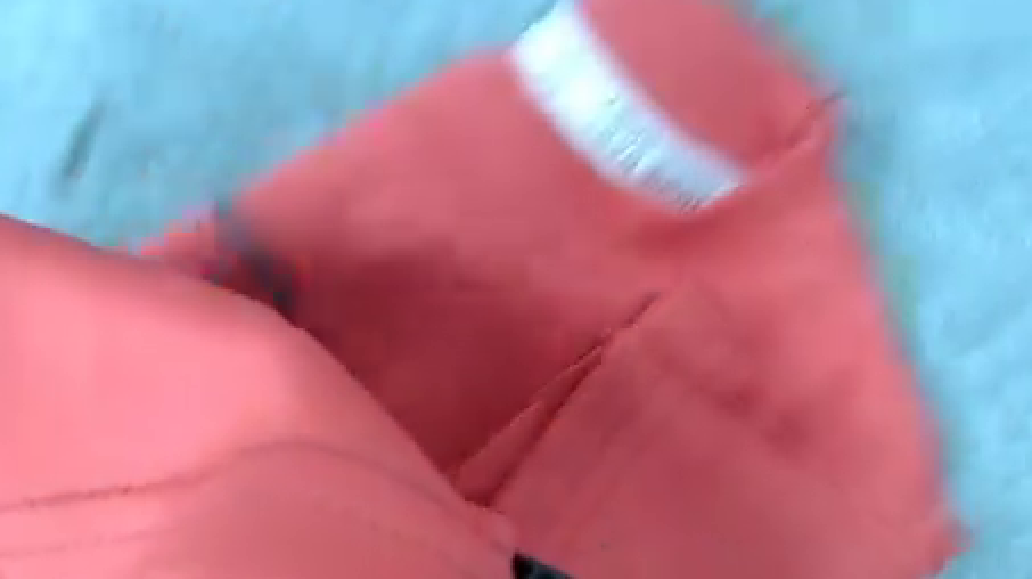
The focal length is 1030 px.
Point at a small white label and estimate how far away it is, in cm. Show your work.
Pixel: (609, 105)
Edge pixels: (529, 29), (699, 204)
Size in the image = √((699 − 529)² + (204 − 29)²) = 244 px
Actual size ≈ 5.0 cm
Depth = focal length × actual size / size in the image = 1030 × 5.0 / 244 = 21.1 cm
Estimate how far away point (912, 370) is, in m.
0.217
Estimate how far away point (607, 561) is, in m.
0.193
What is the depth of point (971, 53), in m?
0.219
